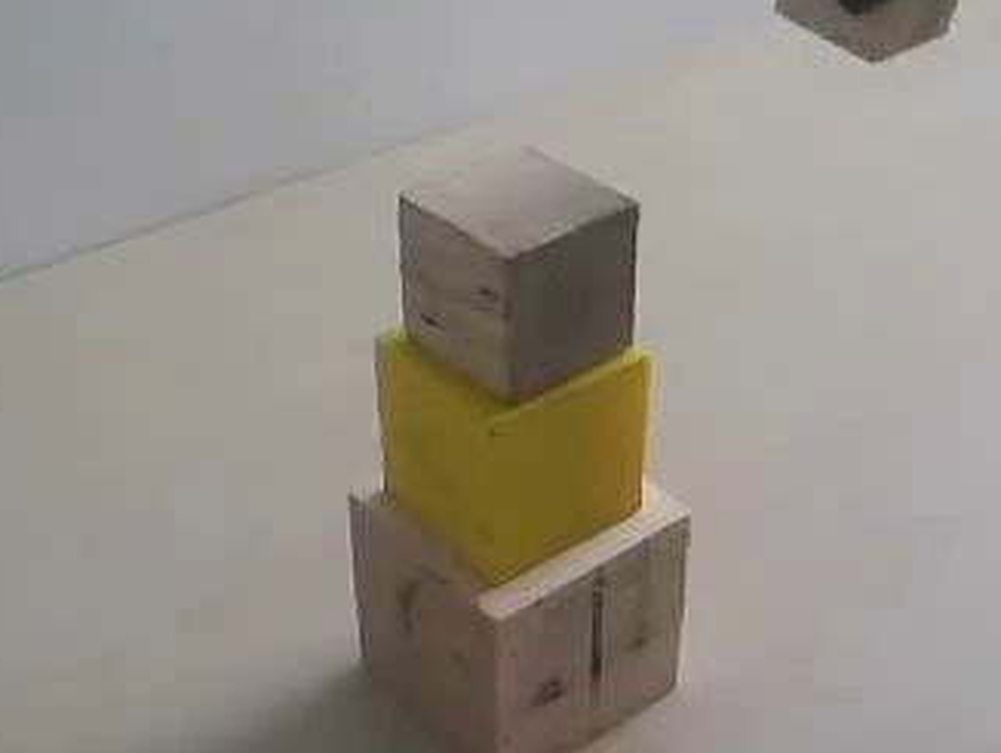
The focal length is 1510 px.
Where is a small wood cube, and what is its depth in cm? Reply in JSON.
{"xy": [514, 244], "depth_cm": 40.5}
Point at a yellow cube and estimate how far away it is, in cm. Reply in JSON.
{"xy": [514, 484], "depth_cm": 43.5}
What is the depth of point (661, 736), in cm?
50.4
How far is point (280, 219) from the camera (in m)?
0.800
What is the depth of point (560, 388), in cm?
43.4
